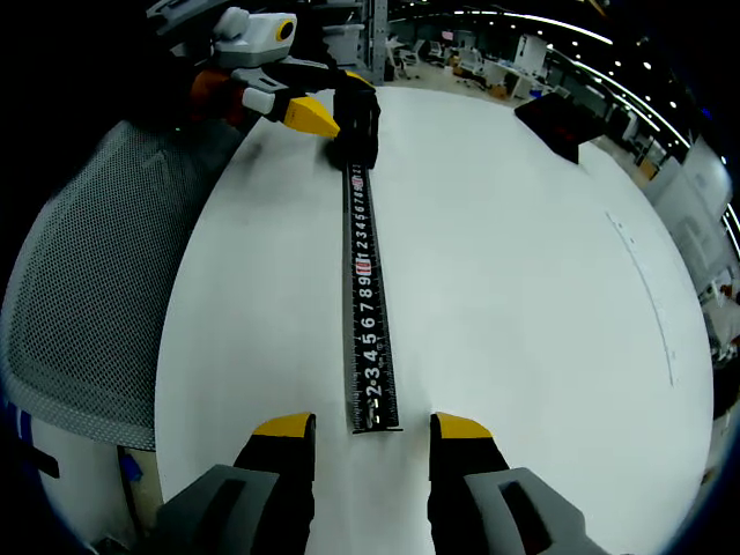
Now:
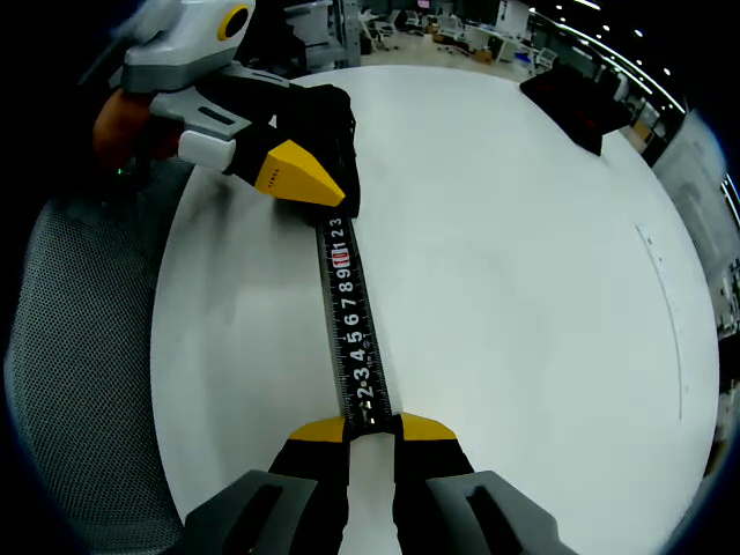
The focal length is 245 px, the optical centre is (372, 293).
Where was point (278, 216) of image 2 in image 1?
[313, 161]
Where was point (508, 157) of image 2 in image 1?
[491, 150]
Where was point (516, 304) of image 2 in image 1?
[489, 225]
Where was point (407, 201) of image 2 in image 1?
[411, 163]
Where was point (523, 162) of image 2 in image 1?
[503, 155]
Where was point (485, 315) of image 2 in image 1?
[464, 226]
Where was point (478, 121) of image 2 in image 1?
[471, 128]
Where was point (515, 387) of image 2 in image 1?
[492, 276]
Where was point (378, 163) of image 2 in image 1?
[393, 142]
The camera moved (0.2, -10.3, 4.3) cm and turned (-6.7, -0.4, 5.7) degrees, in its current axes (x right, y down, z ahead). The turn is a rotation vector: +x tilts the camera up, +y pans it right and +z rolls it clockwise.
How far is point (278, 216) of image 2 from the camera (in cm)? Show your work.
In image 1: (313, 161)
Lens distortion: too large to triangulate
Depth by eye ≈ 17.7 cm
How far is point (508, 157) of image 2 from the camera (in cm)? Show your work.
In image 1: (491, 150)
Lens distortion: too large to triangulate
Depth by eye ≈ 20.6 cm
